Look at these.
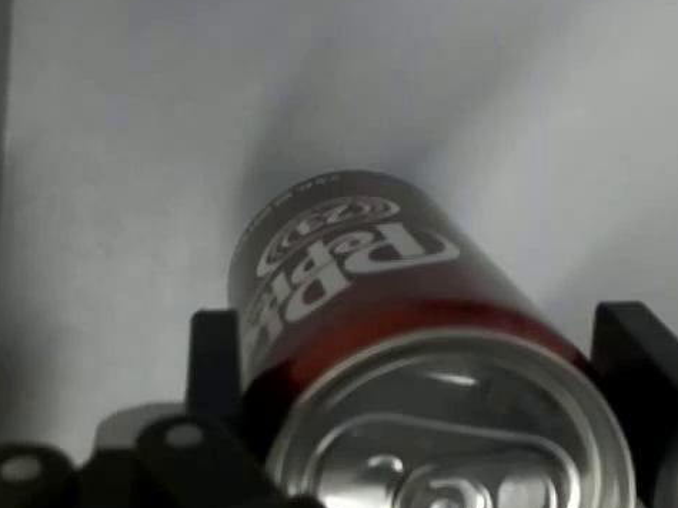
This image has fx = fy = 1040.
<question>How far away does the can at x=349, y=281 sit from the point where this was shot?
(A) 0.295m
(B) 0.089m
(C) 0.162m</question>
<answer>(C)</answer>
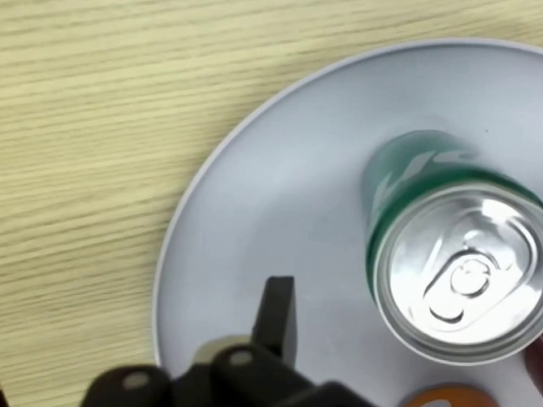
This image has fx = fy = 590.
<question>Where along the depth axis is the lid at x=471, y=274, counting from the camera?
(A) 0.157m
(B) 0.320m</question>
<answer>(A)</answer>
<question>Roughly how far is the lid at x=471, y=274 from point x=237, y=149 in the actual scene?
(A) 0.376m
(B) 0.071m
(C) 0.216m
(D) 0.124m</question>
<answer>(D)</answer>
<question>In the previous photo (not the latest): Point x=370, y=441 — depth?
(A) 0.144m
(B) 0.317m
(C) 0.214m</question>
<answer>(A)</answer>
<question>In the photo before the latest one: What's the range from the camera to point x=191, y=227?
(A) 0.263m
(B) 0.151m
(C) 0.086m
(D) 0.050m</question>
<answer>(A)</answer>
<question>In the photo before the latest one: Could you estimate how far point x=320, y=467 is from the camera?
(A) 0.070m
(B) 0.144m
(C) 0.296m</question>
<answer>(B)</answer>
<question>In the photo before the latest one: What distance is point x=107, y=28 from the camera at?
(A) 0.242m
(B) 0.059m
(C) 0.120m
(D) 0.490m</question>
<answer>(A)</answer>
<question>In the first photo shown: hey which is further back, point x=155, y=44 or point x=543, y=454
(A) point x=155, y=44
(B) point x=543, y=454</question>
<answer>(A)</answer>
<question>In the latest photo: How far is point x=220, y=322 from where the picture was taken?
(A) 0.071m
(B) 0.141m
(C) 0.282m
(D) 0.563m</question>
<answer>(C)</answer>
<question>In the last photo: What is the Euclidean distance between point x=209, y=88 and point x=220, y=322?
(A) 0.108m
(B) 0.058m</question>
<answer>(A)</answer>
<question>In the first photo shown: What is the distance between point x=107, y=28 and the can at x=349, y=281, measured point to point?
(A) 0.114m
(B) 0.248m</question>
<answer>(A)</answer>
